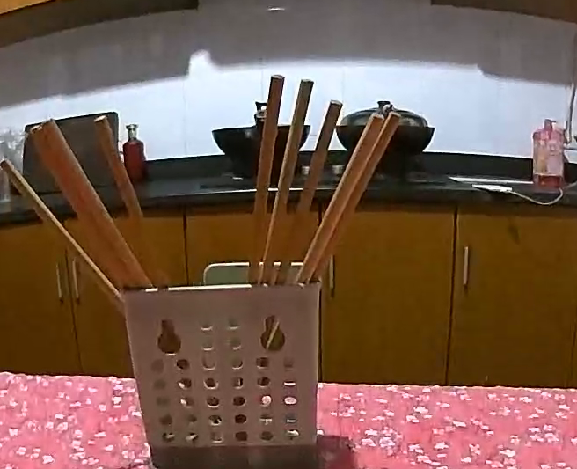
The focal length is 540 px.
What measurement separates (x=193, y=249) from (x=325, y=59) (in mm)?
952

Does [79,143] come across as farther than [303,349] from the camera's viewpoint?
Yes

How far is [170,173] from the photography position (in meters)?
2.096

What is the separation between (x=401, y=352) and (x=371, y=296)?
7.65 inches

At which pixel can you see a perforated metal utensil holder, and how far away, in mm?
(230,380), 363 mm

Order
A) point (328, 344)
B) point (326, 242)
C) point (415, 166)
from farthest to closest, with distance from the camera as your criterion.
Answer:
point (415, 166)
point (328, 344)
point (326, 242)

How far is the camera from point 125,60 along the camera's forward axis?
206.8cm

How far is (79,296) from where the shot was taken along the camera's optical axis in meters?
1.584

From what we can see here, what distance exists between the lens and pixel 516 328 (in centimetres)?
152.5

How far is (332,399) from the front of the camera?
497 mm

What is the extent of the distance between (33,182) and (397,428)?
2.030 m

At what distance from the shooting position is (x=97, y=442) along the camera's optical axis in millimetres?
423

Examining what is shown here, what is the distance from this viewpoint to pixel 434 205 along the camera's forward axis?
4.908 feet

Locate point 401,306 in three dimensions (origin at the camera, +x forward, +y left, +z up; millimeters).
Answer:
(1538, -326, -204)

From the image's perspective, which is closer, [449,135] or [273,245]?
[273,245]

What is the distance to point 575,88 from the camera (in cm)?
196.9

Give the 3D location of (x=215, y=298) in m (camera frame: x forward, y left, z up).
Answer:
(0.349, 0.047, -0.041)

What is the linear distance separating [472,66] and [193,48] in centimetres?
107.6
